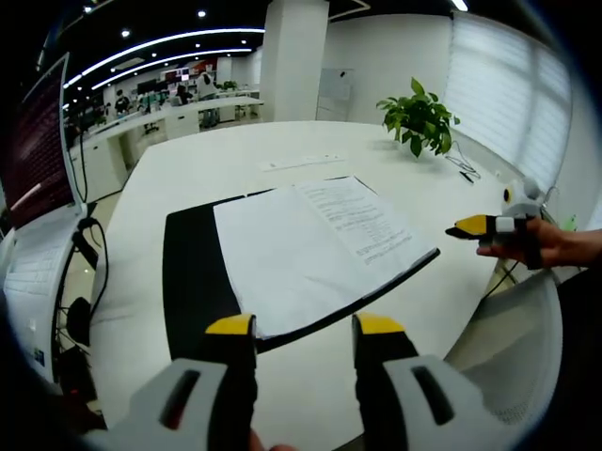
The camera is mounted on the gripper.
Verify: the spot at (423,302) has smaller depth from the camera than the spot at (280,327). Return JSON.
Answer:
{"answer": false}
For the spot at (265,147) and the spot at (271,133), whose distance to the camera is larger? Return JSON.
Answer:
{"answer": "spot at (271,133)"}
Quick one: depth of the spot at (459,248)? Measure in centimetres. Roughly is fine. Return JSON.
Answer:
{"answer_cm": 35}
